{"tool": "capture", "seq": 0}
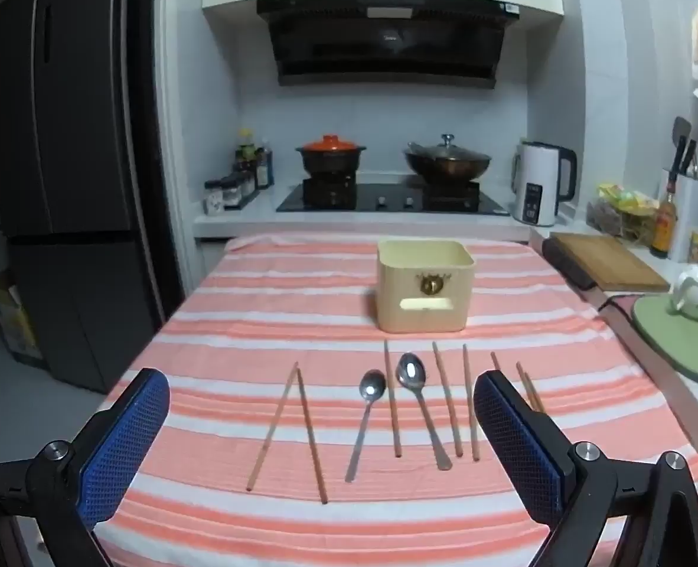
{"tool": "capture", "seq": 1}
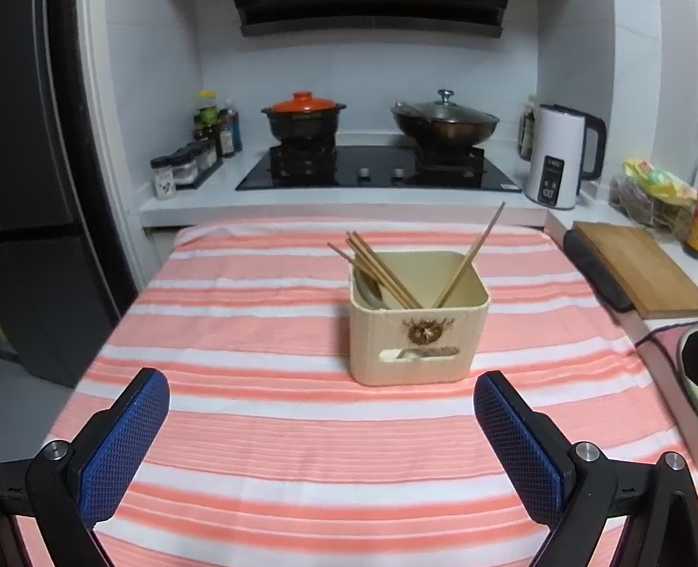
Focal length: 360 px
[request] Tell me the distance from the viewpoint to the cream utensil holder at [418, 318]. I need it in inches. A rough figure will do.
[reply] Its depth is about 15 inches.
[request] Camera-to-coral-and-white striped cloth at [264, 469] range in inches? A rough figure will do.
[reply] Roughly 14 inches.
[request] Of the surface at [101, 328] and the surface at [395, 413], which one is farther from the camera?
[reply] The surface at [101, 328] is further away.
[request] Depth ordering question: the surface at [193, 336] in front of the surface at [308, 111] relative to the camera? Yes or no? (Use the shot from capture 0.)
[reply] Yes.
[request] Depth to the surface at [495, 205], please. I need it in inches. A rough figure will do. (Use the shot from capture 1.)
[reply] Approximately 31 inches.
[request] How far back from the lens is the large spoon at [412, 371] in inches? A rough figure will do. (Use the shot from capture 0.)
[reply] Roughly 20 inches.
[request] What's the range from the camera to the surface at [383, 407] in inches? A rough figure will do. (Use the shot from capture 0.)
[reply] Its depth is about 18 inches.
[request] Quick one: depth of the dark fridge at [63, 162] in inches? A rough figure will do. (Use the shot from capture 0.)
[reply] About 36 inches.
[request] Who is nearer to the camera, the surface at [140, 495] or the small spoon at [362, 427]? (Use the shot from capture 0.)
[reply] It's the surface at [140, 495].
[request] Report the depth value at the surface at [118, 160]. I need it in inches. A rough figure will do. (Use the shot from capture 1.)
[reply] The surface at [118, 160] sits about 28 inches away.
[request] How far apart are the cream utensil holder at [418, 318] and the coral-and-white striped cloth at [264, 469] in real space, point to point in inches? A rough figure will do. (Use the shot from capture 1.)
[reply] Around 9 inches, point to point.
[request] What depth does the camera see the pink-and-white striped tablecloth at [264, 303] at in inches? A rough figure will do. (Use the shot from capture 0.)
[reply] Estimated at 28 inches.
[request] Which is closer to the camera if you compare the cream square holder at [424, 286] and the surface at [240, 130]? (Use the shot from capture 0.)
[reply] The cream square holder at [424, 286] is nearer the lens.
